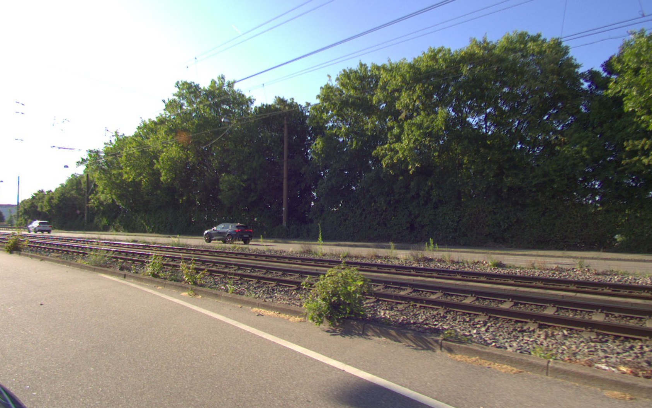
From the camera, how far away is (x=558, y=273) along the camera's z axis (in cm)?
1053

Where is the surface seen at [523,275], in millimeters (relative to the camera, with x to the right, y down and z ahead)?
(4999, 1771, 9855)

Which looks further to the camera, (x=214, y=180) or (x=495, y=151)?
(x=214, y=180)

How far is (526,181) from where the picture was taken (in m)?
24.2

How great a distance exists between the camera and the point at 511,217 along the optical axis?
25.0 meters

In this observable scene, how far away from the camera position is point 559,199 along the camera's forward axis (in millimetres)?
23944

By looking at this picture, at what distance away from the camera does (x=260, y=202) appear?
40207 mm

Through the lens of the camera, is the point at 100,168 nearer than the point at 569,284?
No

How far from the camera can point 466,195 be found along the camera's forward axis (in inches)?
1272

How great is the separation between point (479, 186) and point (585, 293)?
1900cm

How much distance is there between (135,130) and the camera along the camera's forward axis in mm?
50668

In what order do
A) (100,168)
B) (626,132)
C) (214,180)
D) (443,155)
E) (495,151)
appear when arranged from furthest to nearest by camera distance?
1. (100,168)
2. (214,180)
3. (443,155)
4. (495,151)
5. (626,132)

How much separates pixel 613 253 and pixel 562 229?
3048 mm

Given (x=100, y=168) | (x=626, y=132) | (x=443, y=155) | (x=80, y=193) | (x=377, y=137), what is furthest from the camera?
(x=80, y=193)

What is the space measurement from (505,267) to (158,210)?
49.6m

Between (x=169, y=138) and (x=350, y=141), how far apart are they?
23.7m

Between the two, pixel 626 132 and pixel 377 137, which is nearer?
pixel 626 132

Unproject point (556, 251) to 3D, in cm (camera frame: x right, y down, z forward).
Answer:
(1300, 264, 2208)

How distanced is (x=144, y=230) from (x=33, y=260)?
43283 mm

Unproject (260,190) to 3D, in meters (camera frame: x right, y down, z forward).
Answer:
(-6.63, -1.31, 38.54)

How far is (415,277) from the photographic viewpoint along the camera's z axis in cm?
949

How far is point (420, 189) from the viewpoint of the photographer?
2838 centimetres

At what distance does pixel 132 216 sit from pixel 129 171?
1086 centimetres
